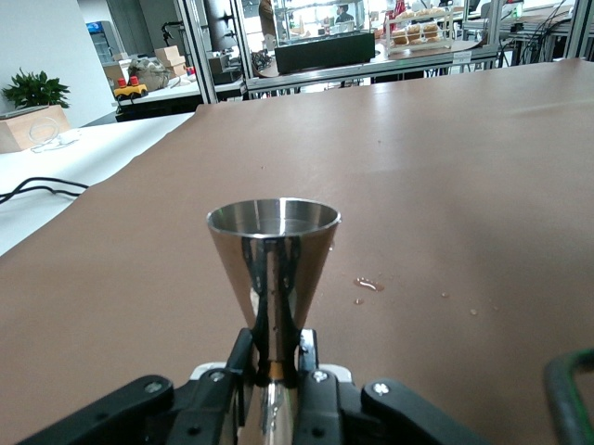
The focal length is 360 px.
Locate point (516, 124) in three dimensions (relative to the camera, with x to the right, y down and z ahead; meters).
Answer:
(0.391, -0.184, 0.643)

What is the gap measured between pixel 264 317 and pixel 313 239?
0.034 m

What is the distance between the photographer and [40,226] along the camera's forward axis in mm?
554

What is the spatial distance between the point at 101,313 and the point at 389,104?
2.647 ft

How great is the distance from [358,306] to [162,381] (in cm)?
20.7

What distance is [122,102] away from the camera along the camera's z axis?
6.032 feet

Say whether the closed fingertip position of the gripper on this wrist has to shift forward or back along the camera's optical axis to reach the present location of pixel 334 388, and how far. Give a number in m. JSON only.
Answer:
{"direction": "back", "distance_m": 0.049}

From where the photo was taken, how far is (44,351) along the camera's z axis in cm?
30.3

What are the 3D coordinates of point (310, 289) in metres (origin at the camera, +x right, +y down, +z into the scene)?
(0.004, 0.022, 0.125)

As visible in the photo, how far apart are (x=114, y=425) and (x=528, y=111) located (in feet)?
2.723

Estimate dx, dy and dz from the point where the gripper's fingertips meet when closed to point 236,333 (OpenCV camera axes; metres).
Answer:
(-0.041, 0.025, 0.127)

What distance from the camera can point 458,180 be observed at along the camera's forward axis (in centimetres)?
47.7

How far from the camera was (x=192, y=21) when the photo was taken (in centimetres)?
110.4

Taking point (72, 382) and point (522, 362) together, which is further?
point (72, 382)

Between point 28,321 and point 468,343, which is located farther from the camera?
point 28,321

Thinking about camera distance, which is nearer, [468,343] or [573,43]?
[468,343]

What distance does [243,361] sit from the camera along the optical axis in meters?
0.138

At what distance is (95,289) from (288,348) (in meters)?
0.319

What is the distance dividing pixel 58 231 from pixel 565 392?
59.9cm

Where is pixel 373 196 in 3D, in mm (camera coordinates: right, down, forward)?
(97, -40, 474)

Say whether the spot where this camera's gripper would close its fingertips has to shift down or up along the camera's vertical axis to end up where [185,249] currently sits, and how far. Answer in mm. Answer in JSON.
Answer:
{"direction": "up", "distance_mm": 35}

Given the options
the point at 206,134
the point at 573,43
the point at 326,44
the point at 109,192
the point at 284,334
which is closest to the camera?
the point at 284,334

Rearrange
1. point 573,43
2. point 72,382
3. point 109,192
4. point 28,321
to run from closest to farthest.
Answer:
point 72,382
point 28,321
point 109,192
point 573,43

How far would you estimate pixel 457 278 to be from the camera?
1.022 ft

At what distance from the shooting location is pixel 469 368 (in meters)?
0.235

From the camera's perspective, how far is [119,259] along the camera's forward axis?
0.423 metres

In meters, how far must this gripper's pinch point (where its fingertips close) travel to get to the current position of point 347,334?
0.121
